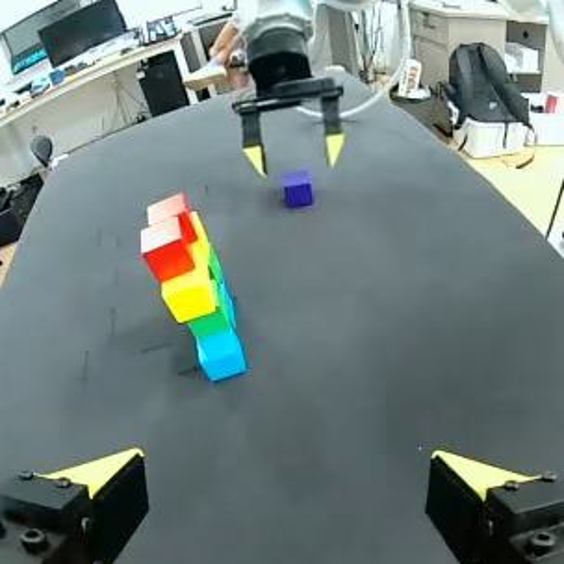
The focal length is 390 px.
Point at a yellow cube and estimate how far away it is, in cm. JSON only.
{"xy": [190, 295], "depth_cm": 26.7}
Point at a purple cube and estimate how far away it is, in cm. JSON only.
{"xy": [297, 184], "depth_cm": 42.3}
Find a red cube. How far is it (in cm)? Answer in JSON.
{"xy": [162, 242], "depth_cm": 25.5}
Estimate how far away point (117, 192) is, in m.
0.56
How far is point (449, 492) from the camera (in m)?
0.09
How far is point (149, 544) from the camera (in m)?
0.24
